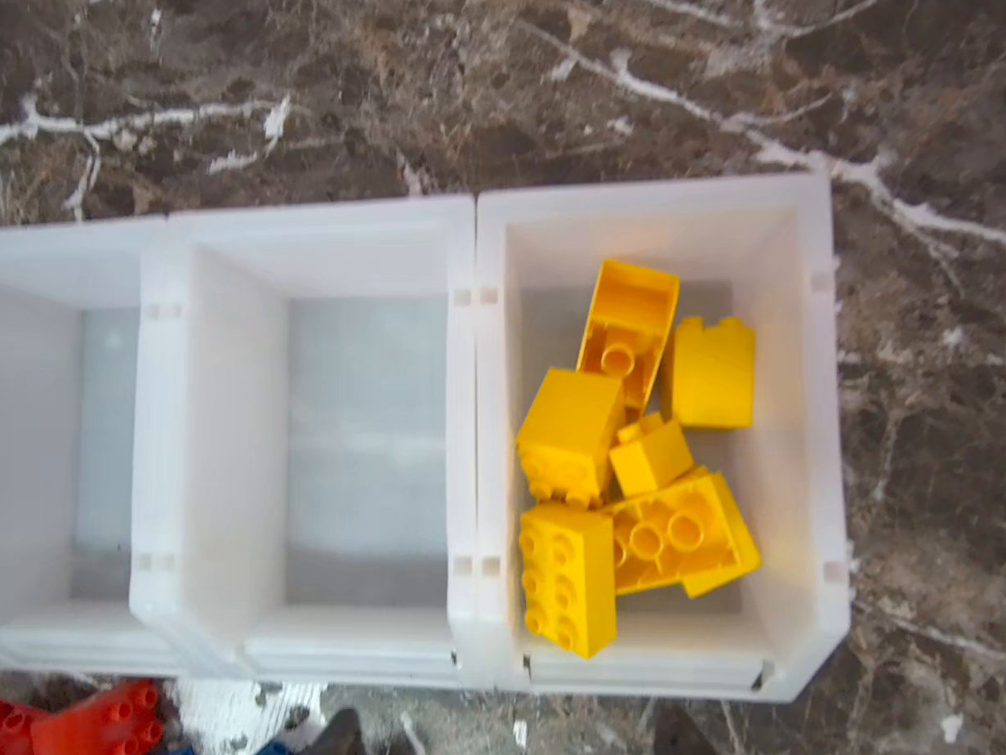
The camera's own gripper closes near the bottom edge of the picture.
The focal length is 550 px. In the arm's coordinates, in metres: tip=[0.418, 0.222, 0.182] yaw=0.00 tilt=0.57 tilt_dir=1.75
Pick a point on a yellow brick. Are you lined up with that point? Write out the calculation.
Yellow brick: at (567, 537)
Spot straight below the gripper: (542, 596)
Gap right in the image ≈ 0.009 m
Gap up in the image ≈ 0.023 m
Image right, in the arm's axes = (cos(yaw), sin(yaw)) = (cos(0.00), sin(0.00)) = (1.000, 0.000)
Image up, in the arm's axes = (-sin(yaw), cos(yaw)) = (0.000, 1.000)
Move = gap right * image right + gap up * image up = 0.009 * (1.000, 0.000) + 0.023 * (0.000, 1.000) = (0.009, 0.023) m
Target = tip + move = (0.418, 0.222) + (0.009, 0.023) = (0.427, 0.245) m
Distance to move = sqrt(0.009^2 + 0.023^2) = 0.025 m
Lined up (within 0.02 m)? 0.025 >= 0.02, so no
